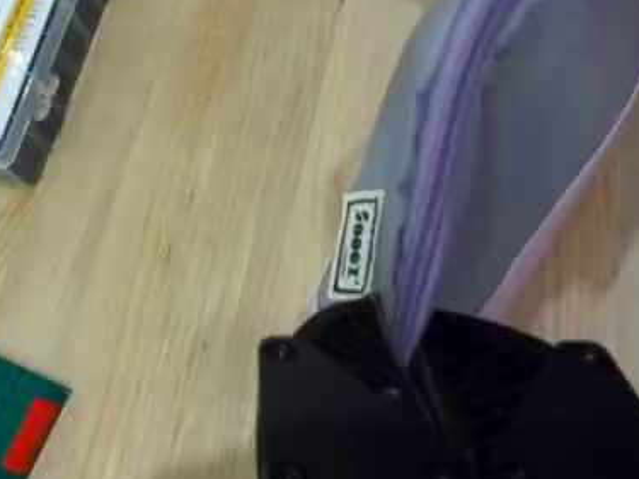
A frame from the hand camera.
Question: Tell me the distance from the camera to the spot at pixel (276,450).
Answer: approx. 4.5 inches

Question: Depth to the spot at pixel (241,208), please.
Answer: approx. 11.9 inches

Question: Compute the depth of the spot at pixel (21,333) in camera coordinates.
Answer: approx. 11.3 inches

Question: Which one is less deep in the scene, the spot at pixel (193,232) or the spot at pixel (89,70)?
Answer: the spot at pixel (193,232)

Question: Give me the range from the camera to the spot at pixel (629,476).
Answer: approx. 4.2 inches

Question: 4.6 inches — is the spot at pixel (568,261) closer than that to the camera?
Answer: no

